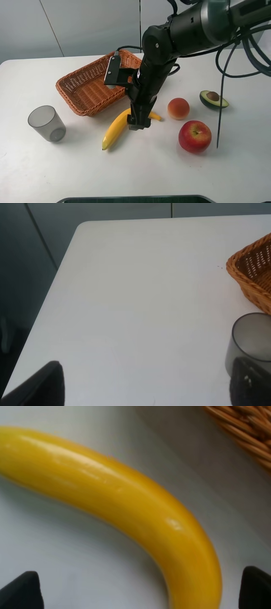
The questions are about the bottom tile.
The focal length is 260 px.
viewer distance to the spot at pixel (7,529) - 192 millimetres
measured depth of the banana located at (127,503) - 161 millimetres
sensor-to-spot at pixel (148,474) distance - 199 millimetres
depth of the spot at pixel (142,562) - 205 millimetres
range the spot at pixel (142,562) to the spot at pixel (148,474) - 69 millimetres
